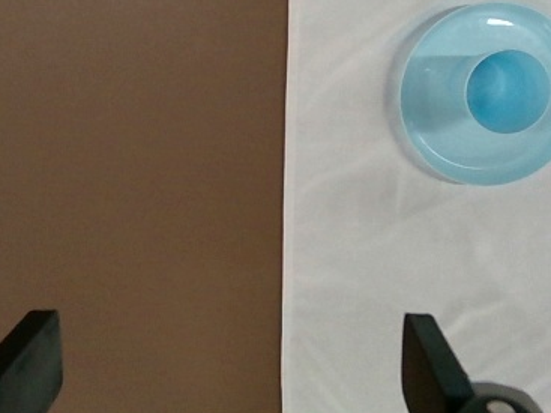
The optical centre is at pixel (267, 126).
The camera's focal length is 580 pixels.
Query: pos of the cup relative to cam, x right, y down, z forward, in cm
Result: [24.1, -3.4, 58.4]
